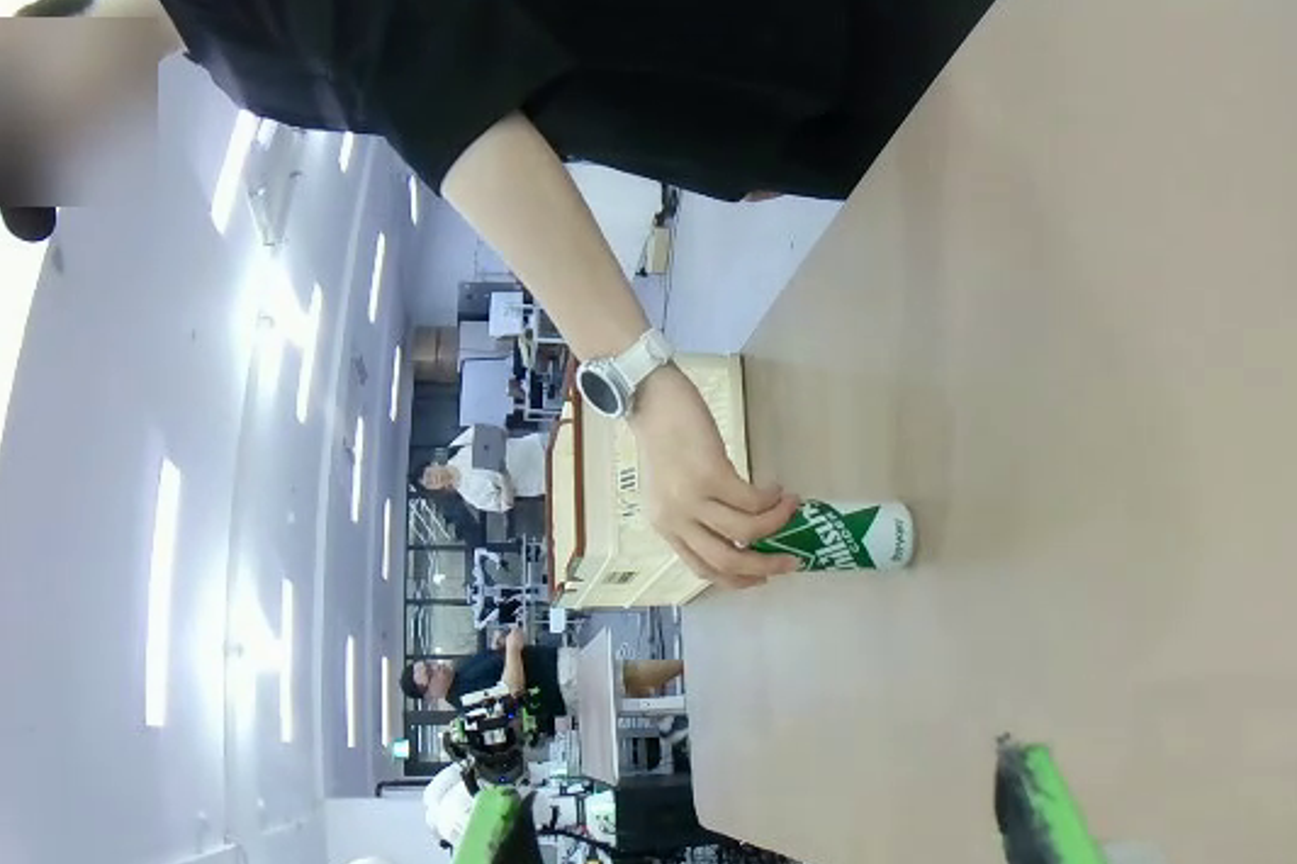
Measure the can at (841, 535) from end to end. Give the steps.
True span ≈ 10.7 cm
Opposite edges: (775, 535), (913, 535)
Span in pixels = 913 - 775 = 138 px
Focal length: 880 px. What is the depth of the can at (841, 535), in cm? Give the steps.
Depth = focal length * true span / span in pixels = 880 * 10.7 / 138 = 68.2 cm
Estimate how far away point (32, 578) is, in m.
2.337
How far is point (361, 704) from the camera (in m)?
4.969
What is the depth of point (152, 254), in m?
3.085
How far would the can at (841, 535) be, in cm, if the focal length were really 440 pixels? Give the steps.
Depth = focal length * true span / span in pixels = 440 * 10.7 / 138 = 34.1 cm
